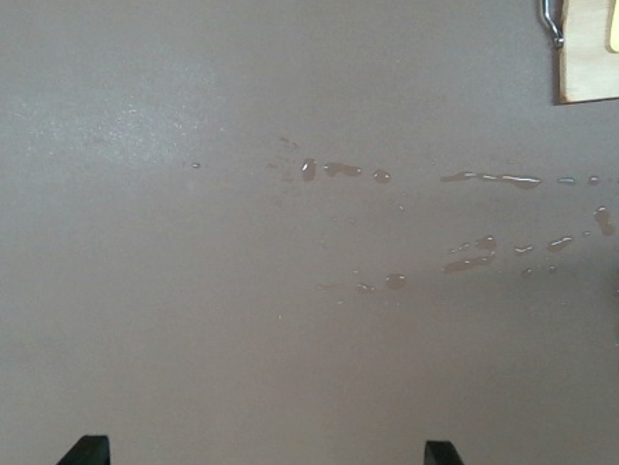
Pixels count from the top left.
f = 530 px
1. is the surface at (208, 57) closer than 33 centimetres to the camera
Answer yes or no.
No.
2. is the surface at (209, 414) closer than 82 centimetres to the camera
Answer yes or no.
Yes.
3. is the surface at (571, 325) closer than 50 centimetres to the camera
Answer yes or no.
No.
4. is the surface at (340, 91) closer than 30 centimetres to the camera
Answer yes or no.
No.
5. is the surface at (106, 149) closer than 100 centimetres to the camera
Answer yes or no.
Yes.
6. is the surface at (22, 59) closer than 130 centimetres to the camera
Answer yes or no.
Yes.
